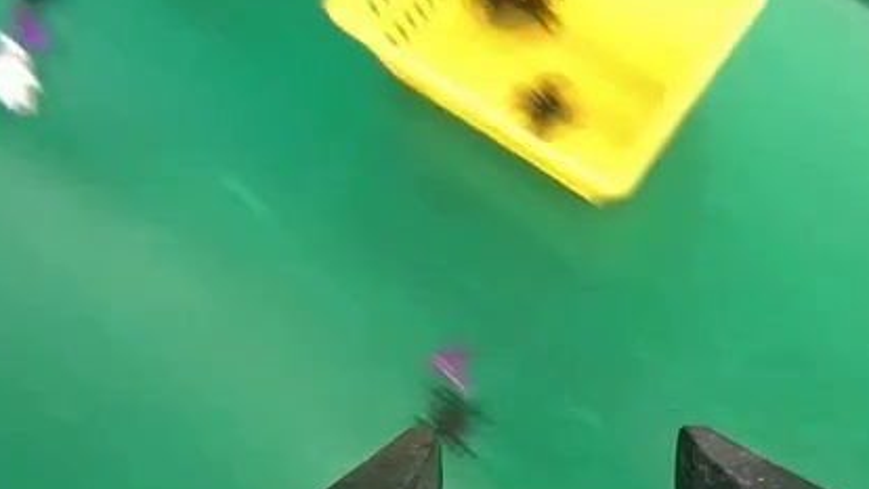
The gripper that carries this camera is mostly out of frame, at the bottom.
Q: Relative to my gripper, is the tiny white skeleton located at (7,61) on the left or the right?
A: left
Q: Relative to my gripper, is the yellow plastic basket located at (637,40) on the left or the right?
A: right
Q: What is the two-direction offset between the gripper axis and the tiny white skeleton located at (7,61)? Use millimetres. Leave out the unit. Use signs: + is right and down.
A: (-280, -72)
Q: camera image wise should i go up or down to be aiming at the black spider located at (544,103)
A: up
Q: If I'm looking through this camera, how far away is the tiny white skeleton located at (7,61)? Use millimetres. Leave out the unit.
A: 360
